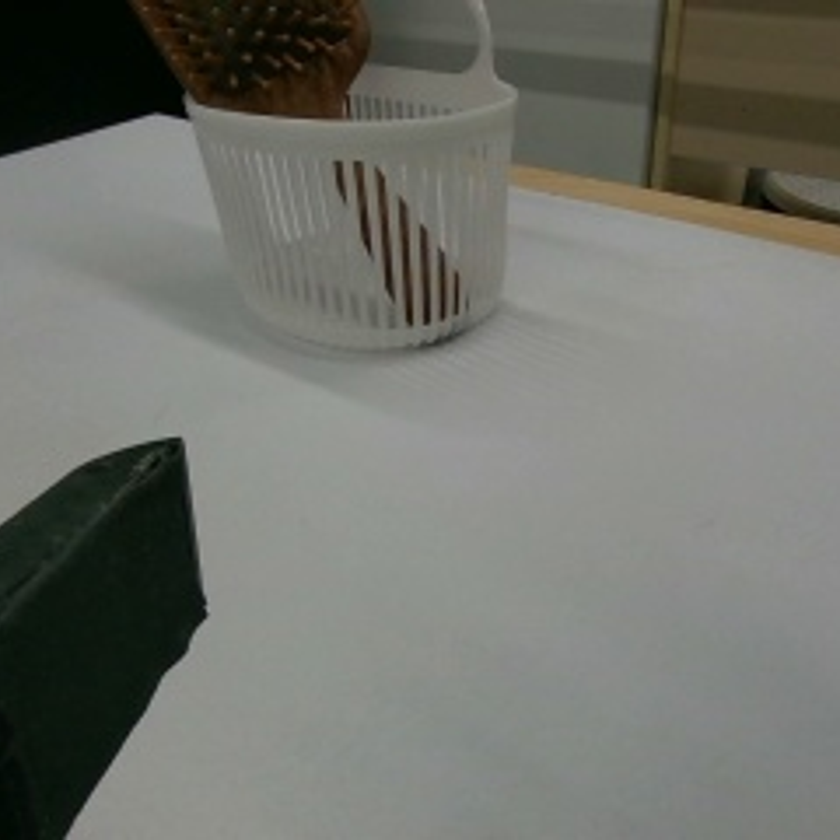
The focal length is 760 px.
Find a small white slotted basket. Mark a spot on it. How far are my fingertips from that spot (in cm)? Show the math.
Where the fingertips would meet: at (534, 463), depth ~ 11.2 cm
Small white slotted basket: at (358, 201), depth ~ 27.9 cm
Ahead = object depth - fingertip depth = 27.9 - 11.2 = 16.7 cm
Right of the fingertips ~ -5.1 cm
Down from the fingertips ~ -8.6 cm
Total distance = sqrt(ahead**2 + right**2 + down**2) = sqrt(16.7**2 + (-5.1)**2 + (-8.6)**2) = 19.5 cm
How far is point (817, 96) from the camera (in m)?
1.28
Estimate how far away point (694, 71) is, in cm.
137.0
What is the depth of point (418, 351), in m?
0.32
